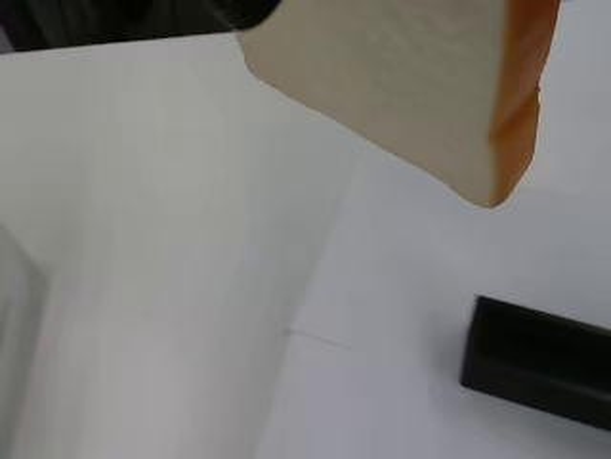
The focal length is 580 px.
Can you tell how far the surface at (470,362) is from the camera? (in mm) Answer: Roughly 248 millimeters.
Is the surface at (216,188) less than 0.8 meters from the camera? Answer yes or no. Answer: Yes.
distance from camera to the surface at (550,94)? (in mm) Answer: Roughly 517 millimeters.
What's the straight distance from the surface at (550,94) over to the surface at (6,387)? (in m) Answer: Roughly 0.493 meters.
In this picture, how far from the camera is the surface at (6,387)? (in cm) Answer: Roughly 40.3 centimeters.
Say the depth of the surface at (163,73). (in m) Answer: Roughly 0.576 meters.
